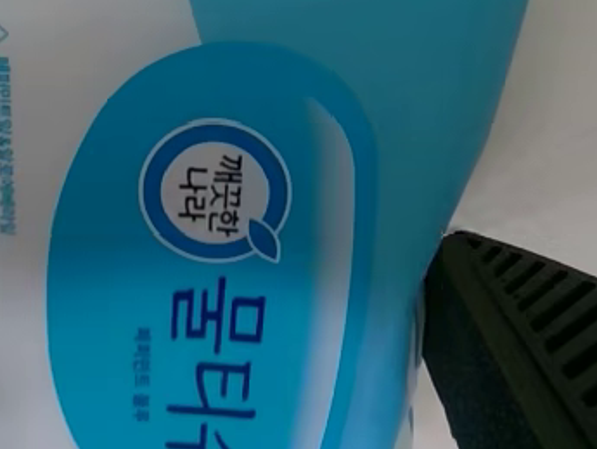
Question: Which sits further from the lens, the wet wipes pack near (187,413) or the spot at pixel (568,448)?
[A] the wet wipes pack near (187,413)
[B] the spot at pixel (568,448)
Answer: A

Question: Guess how far the spot at pixel (376,227) is from the lens.
[A] 273 mm
[B] 158 mm
[C] 92 mm
Answer: C

Question: Give me the depth of the spot at pixel (312,28).
[A] 82 mm
[B] 38 mm
Answer: A

Question: The spot at pixel (172,78) — depth?
[A] 81 mm
[B] 119 mm
Answer: A

Question: Range to the spot at pixel (61,319)?
[A] 92 mm
[B] 192 mm
[C] 44 mm
Answer: A

Question: How far does the camera sit from the spot at pixel (156,26)?
[A] 79 mm
[B] 11 mm
[C] 21 mm
[D] 41 mm
Answer: A

